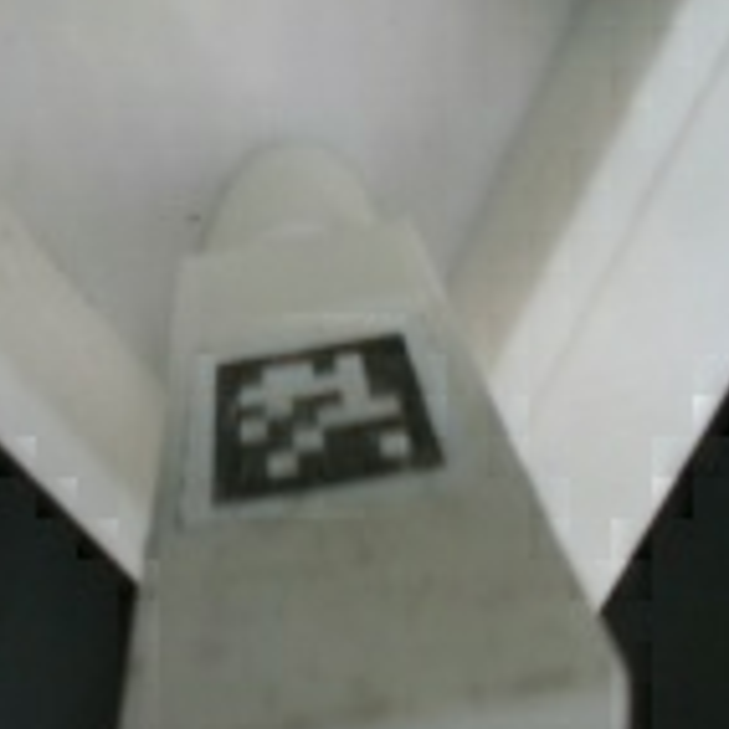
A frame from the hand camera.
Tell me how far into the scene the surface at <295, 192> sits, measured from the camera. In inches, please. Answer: ~5.1 inches
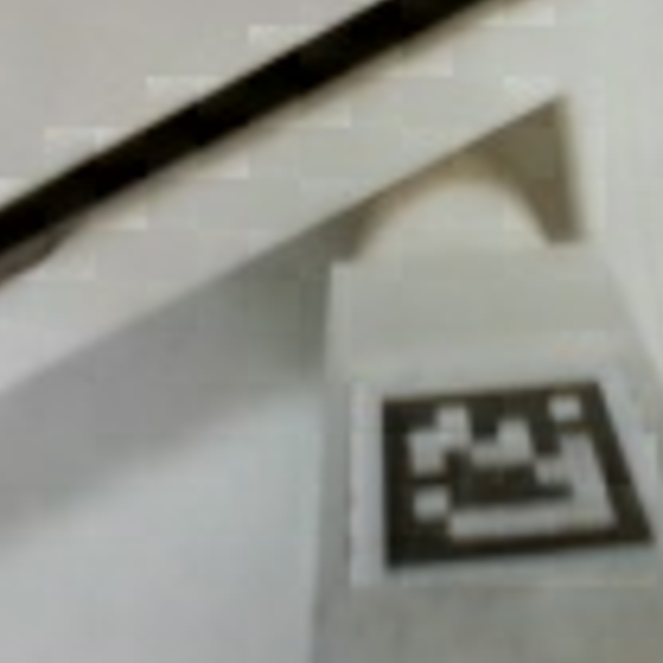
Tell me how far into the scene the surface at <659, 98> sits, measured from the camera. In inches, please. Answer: ~4.6 inches
